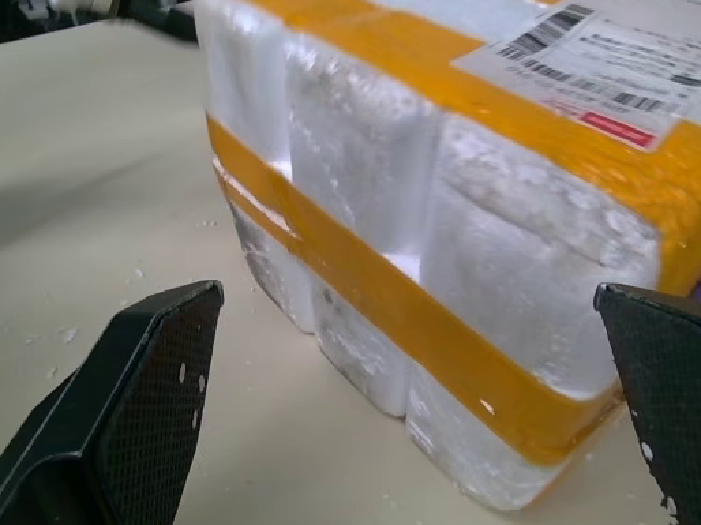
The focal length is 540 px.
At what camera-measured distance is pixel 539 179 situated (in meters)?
0.14

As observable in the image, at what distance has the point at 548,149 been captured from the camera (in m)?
0.14

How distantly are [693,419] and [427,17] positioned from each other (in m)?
0.17

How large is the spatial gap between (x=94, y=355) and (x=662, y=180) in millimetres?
129

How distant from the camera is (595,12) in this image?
0.645ft

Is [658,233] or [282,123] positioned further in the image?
[282,123]

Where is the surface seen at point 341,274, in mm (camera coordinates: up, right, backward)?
(-6, -4, -257)

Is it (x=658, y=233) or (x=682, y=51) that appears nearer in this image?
(x=658, y=233)

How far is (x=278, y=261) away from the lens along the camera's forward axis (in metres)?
0.32

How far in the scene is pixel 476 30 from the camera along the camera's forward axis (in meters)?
0.19

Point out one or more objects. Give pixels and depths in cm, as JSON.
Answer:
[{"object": "label", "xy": [611, 57], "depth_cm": 17.5}]

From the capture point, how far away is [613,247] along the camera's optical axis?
0.13m

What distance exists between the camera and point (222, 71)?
0.25 m

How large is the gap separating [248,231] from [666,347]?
27.4 centimetres

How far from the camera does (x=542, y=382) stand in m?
0.17

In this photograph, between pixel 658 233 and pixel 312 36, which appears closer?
pixel 658 233

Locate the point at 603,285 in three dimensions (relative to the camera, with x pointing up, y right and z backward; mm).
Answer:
(-4, 48, -102)

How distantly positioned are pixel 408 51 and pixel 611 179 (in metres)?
0.08
